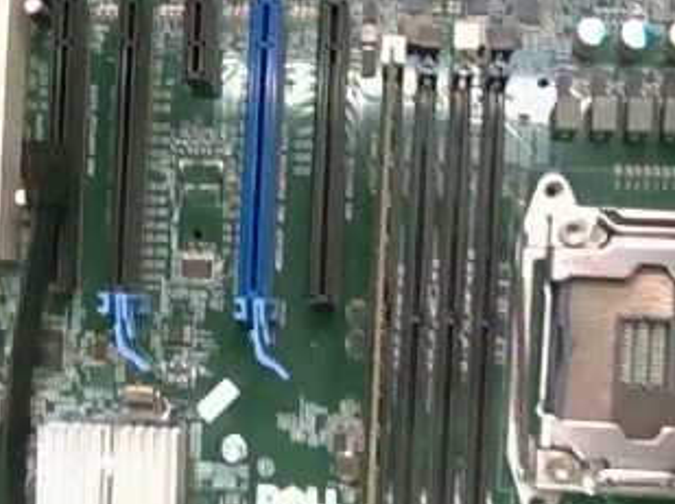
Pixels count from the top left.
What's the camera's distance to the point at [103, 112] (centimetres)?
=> Maybe 27.5 centimetres.
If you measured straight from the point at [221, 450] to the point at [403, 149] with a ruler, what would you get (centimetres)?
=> About 10.8 centimetres, straight-line.
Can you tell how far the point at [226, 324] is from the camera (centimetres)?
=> It's roughly 26.6 centimetres from the lens.
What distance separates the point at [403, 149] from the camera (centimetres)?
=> It's roughly 26.6 centimetres from the lens.
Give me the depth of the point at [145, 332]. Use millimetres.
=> The point at [145, 332] sits about 268 millimetres away.
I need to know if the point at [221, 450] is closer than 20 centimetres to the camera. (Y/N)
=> N
